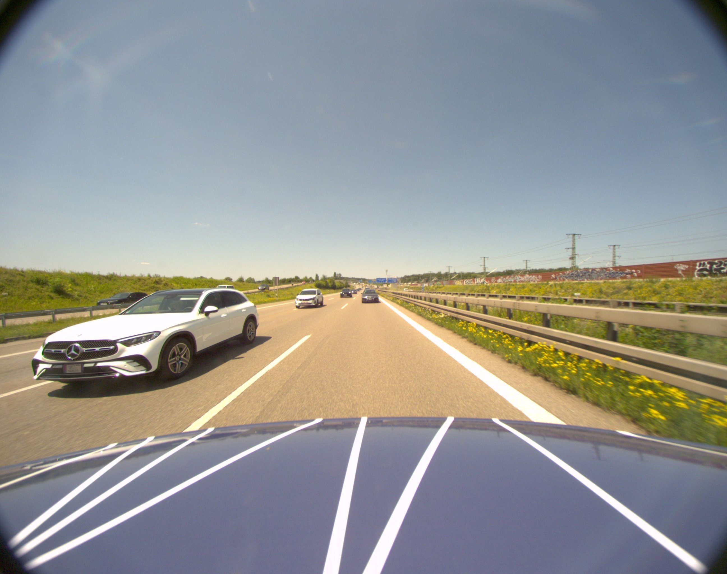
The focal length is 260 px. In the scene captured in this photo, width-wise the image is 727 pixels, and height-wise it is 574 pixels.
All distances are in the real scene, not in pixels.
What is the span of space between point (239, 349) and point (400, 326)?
616cm

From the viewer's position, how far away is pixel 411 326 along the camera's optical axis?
35.5ft

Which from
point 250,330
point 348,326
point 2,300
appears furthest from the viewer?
point 2,300

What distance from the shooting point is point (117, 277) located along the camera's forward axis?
36.2 meters

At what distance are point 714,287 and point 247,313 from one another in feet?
138

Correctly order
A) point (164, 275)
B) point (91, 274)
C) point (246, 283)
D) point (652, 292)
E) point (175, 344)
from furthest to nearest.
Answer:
1. point (246, 283)
2. point (164, 275)
3. point (91, 274)
4. point (652, 292)
5. point (175, 344)

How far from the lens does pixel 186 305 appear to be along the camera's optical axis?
5.83 m

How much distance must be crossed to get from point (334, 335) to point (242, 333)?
10.2 feet

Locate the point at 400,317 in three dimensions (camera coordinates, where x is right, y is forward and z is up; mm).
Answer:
(1938, 14004, -1513)

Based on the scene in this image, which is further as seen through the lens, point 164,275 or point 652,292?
point 164,275

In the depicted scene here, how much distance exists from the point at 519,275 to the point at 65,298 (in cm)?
7795

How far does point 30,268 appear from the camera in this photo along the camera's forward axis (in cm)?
2720

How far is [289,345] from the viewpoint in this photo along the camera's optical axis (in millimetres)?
7590

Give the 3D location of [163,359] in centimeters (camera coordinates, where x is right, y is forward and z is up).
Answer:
(-334, 424, -115)

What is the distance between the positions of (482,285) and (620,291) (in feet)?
146

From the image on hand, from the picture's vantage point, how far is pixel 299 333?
9700 millimetres

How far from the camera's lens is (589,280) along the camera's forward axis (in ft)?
142

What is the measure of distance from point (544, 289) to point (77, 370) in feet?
193

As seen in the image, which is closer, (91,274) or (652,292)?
(652,292)

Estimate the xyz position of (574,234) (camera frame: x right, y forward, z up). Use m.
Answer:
(47.20, 57.52, 12.56)

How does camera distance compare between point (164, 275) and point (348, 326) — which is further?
point (164, 275)

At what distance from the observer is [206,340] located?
17.7 feet

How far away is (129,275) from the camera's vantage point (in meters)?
38.5
